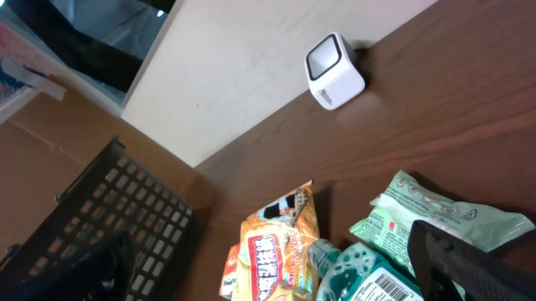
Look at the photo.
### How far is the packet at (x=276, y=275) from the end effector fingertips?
approx. 23.9 cm

